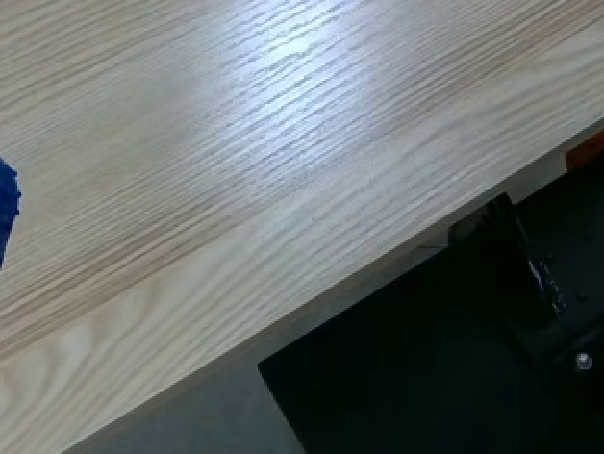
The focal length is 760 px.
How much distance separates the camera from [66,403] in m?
0.251

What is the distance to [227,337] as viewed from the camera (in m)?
0.259

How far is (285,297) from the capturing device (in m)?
0.264

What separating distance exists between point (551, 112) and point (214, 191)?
130 millimetres

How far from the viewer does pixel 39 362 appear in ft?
0.839

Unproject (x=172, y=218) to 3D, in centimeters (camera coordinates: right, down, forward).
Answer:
(-4.7, -0.3, 27.4)

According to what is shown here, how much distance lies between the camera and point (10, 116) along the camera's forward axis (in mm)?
290

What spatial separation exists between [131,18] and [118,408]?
157mm

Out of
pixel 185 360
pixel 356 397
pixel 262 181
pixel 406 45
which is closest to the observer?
pixel 185 360

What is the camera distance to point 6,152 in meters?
0.284

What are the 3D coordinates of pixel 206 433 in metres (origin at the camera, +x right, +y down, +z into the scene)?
(-0.120, 0.255, 0.961)

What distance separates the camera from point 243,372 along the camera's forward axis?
0.988 metres

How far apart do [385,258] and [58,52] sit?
156mm

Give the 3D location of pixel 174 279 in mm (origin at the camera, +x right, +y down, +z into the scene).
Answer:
(-45, 18, 266)

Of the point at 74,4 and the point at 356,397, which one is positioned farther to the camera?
the point at 356,397

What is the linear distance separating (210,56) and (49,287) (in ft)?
0.360

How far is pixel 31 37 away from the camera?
304mm

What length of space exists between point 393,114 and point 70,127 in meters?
0.125

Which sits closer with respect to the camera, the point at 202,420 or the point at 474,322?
the point at 474,322

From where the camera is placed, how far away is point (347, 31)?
0.302 m

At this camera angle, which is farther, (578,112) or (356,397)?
(356,397)

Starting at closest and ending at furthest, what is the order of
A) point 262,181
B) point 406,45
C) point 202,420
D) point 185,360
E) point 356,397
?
point 185,360 → point 262,181 → point 406,45 → point 356,397 → point 202,420

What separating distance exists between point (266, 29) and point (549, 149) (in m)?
0.119
